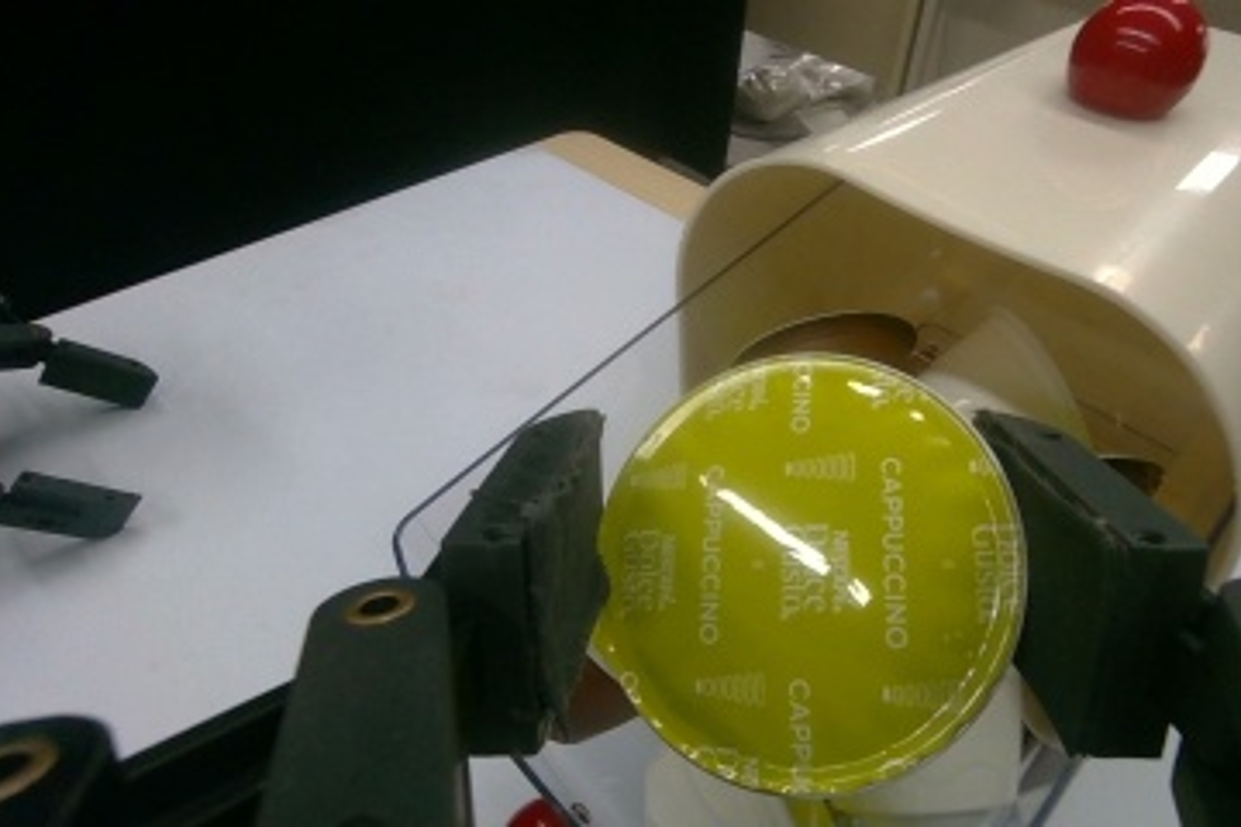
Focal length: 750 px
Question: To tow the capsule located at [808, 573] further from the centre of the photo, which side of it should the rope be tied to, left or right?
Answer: Right.

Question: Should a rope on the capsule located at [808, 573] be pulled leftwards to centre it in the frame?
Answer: Yes.

